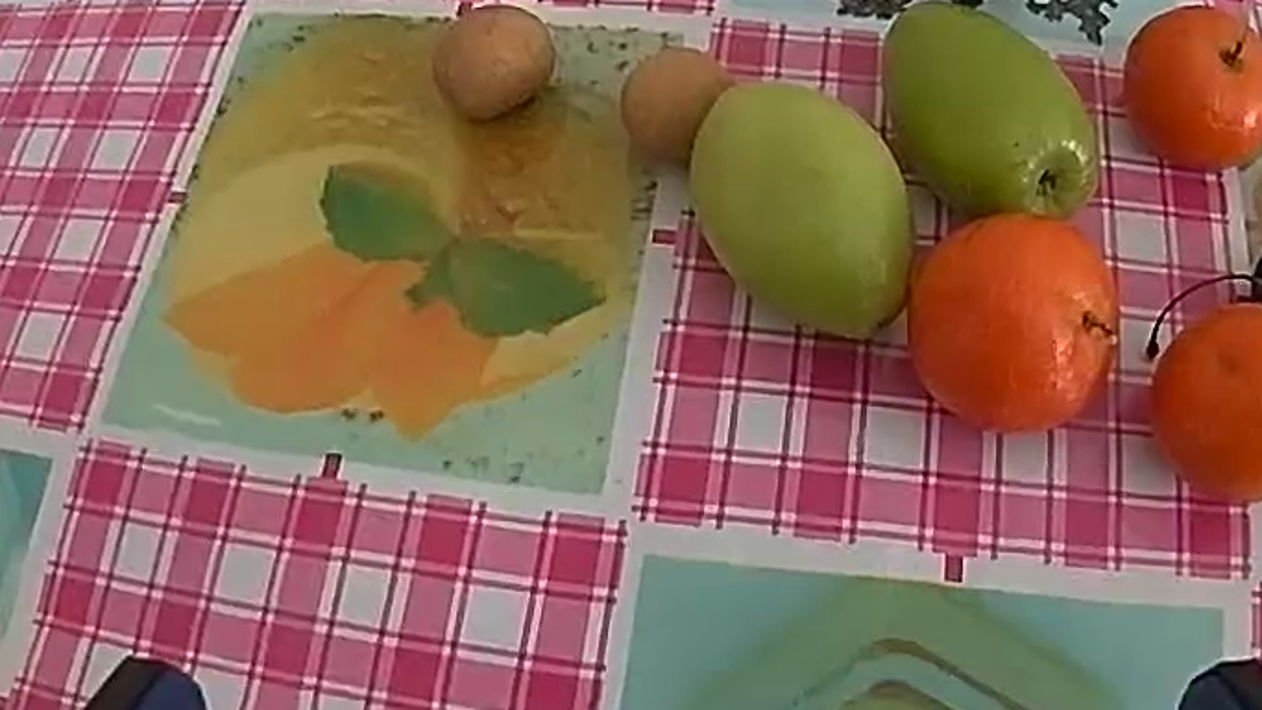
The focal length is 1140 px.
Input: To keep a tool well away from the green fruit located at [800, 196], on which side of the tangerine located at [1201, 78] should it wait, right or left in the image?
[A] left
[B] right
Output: B
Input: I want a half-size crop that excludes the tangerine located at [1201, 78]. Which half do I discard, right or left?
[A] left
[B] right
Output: B
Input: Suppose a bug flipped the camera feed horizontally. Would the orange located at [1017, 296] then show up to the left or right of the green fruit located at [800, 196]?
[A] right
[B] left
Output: B
